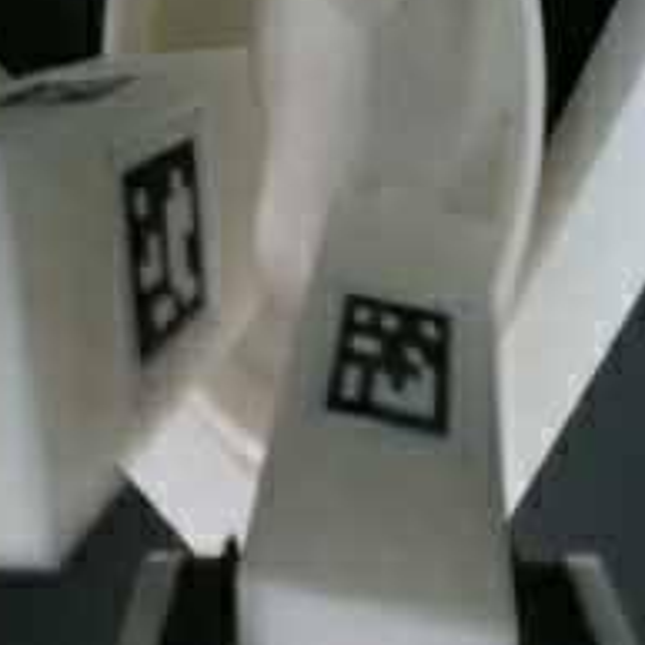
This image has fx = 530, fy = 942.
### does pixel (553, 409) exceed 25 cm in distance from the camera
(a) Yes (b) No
b

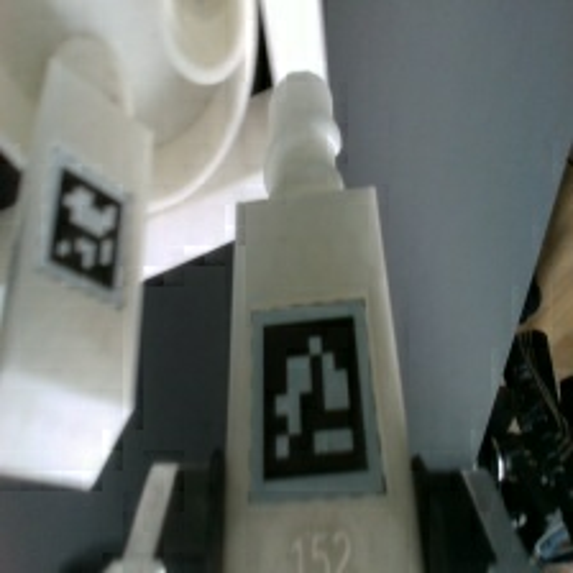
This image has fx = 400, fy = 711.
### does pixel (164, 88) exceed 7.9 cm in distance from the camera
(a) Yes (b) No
a

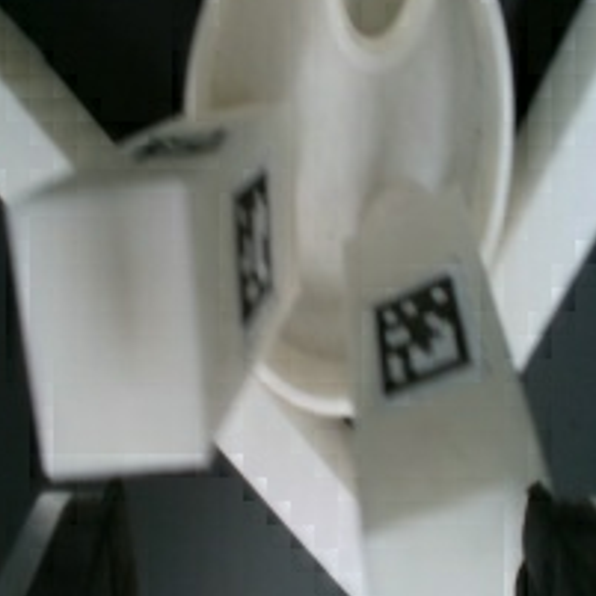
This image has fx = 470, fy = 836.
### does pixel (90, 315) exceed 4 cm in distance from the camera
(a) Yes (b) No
a

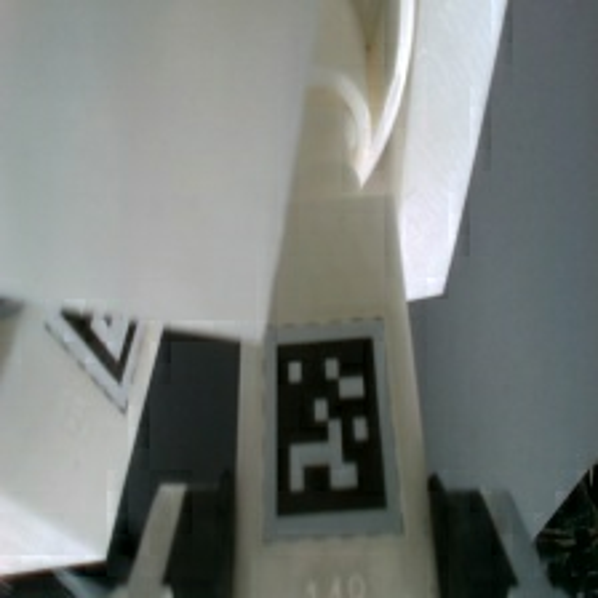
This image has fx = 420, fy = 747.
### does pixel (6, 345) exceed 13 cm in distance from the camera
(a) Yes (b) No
b

